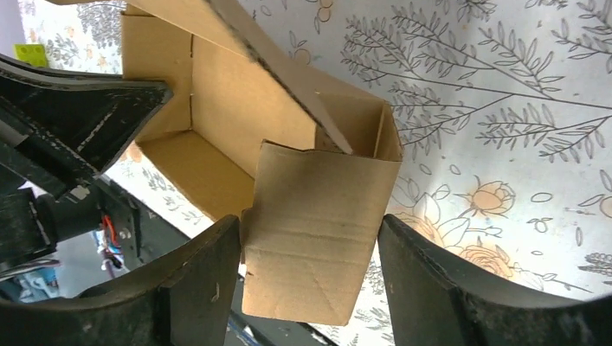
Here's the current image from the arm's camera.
### What's the range from the camera to the spot at pixel (352, 169) in m? Round it.
Approximately 0.13 m.

### Where along the depth axis is the spot at pixel (197, 179), counting from the camera in m? Round it.
It's about 0.25 m away.

### Please determine how far apart the spot at pixel (170, 331) and the spot at pixel (84, 125) are. Measure in m. Round it.
Around 0.20 m.

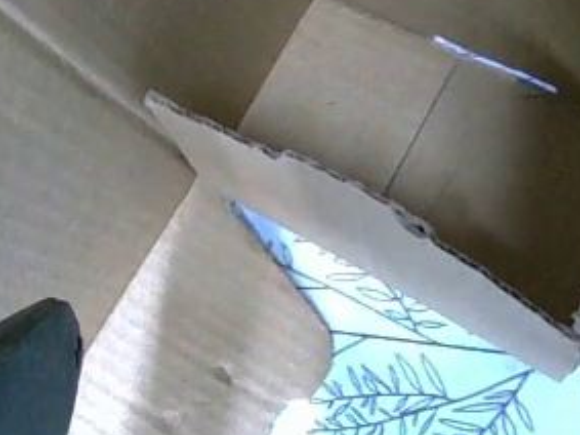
### What's the range from the camera to the spot at pixel (427, 284) in m? Round it.
Approximately 0.17 m.

### Where along the depth axis is the spot at pixel (197, 216), counting from the camera in m? Round it.
It's about 0.20 m away.

### Please determine how far apart the spot at pixel (494, 163) and the spot at pixel (519, 273) are. Measure in m. Round it.
Around 0.02 m.

